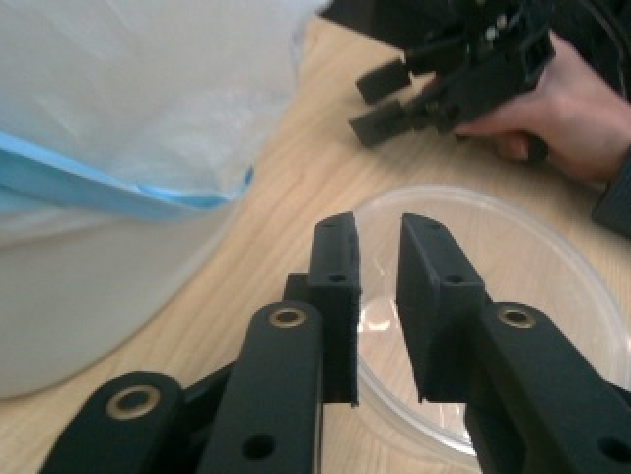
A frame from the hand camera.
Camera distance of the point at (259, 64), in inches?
5.3 inches.
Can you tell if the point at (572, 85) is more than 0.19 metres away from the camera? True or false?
true
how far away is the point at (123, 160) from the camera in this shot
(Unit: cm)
The point at (123, 160) sits about 11.8 centimetres away.
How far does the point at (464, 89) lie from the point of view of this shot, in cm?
Around 25.7 centimetres.
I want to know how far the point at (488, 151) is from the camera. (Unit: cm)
About 33.6 centimetres from the camera.
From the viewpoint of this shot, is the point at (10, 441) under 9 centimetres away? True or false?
false
